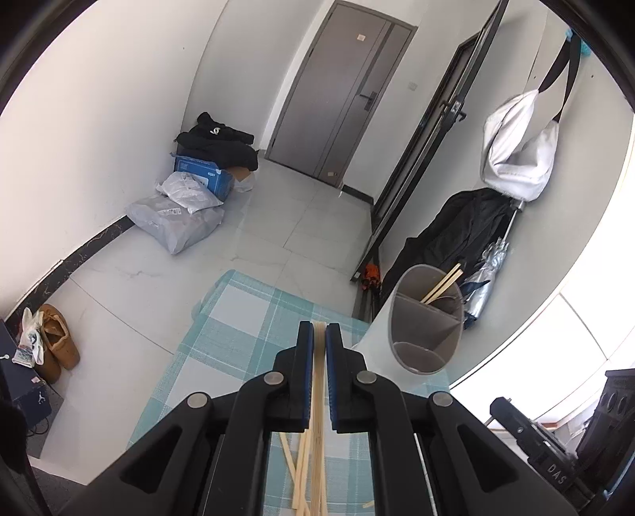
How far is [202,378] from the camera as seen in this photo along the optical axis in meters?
0.244

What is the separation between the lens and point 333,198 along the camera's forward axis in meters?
2.139

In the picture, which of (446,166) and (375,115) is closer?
(446,166)

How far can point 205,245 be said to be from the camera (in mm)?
1028

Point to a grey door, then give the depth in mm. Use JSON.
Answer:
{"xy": [341, 91], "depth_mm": 1851}

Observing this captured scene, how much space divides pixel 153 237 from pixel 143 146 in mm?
416

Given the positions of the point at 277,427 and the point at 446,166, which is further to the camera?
the point at 446,166

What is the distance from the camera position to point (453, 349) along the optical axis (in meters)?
0.261

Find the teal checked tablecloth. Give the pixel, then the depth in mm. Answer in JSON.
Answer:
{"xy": [238, 337], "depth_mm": 310}

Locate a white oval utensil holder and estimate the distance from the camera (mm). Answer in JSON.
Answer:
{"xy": [427, 318], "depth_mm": 283}

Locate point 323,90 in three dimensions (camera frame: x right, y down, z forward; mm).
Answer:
(63, -1723, 1870)

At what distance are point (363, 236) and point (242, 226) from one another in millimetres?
892

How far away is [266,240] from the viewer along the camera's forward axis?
4.094 feet

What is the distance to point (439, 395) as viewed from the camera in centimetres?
6.4

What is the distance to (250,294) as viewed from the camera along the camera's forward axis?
378mm

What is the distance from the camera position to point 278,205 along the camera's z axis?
160.5 centimetres

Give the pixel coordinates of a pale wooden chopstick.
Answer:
[318,377]

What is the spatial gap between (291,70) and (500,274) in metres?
2.401

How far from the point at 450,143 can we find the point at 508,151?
0.688 metres

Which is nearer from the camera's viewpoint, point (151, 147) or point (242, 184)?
point (151, 147)

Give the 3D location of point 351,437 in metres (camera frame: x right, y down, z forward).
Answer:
(0.043, 0.208, 0.256)
